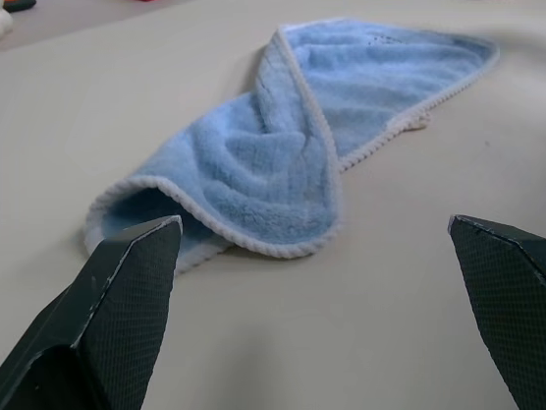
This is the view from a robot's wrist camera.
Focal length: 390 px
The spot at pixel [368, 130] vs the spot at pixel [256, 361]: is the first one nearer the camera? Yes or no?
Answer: no
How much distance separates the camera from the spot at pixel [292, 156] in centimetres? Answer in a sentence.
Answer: It's about 26.2 centimeters away.
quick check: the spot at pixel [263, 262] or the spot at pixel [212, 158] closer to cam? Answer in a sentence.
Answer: The spot at pixel [263, 262] is closer.
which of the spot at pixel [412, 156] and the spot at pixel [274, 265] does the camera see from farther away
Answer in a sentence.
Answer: It's the spot at pixel [412, 156].
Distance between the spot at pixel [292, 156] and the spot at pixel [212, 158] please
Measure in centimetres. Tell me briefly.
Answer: 5.4 centimeters
